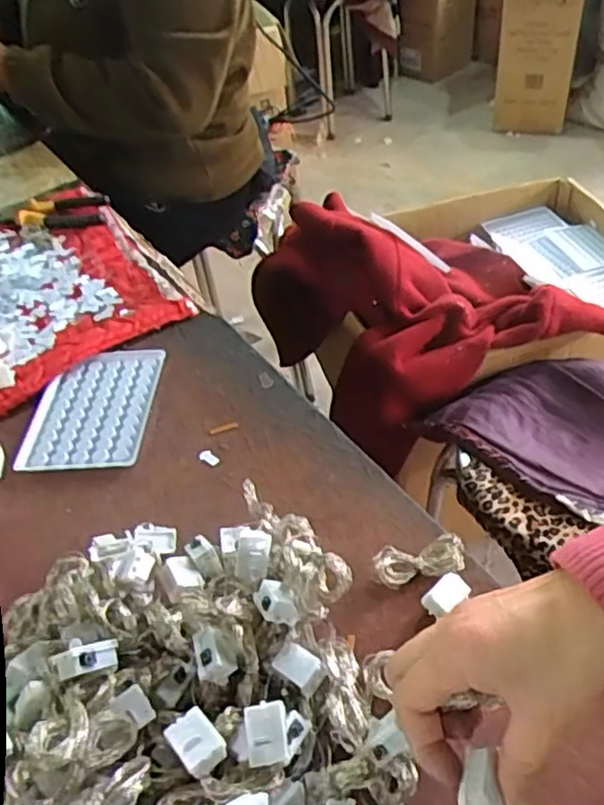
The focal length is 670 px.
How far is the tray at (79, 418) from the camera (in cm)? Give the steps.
Edges: (13, 469), (164, 350)
True size ≈ 16.1 cm
Apparent size = √((164 - 13)² + (469 - 350)²) = 192 px
Depth = focal length · true size / apparent size = 670 · 16.1 / 192 = 56.2 cm
